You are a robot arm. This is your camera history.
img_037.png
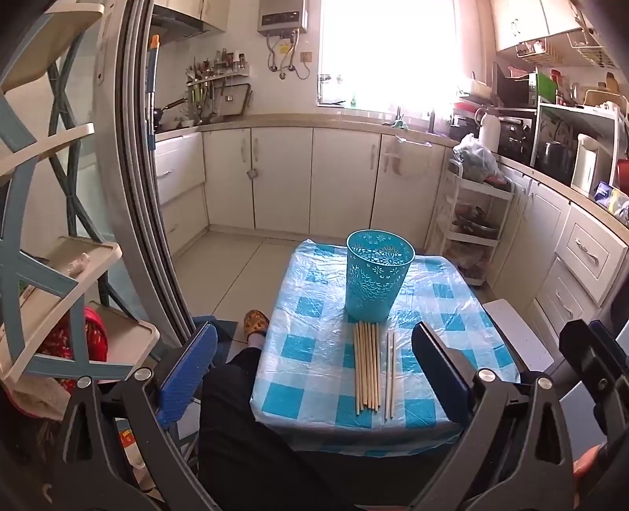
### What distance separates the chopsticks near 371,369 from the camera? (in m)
0.377

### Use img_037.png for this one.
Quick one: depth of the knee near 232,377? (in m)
0.371

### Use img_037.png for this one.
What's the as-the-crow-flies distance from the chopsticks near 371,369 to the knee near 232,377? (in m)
0.245

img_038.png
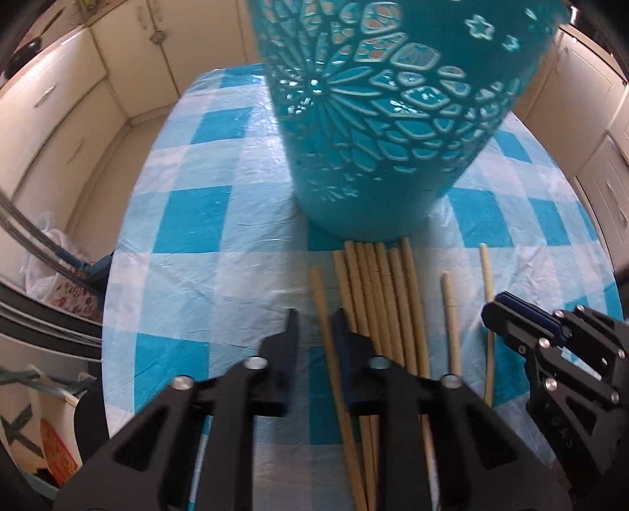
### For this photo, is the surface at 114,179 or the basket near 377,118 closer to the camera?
basket near 377,118

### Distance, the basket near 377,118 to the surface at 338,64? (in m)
0.020

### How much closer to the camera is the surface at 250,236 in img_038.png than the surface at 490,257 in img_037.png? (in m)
0.954

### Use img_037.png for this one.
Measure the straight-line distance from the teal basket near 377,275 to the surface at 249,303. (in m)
0.835

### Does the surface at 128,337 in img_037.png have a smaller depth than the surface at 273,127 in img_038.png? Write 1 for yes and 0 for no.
0

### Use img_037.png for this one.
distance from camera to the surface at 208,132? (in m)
1.257

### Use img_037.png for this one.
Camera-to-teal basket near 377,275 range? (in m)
0.403

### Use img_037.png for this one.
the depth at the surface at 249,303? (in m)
1.102

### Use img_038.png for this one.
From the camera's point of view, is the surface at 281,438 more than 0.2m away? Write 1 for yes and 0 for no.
0

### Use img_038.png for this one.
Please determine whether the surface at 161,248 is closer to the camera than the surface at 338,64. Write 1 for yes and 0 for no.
0

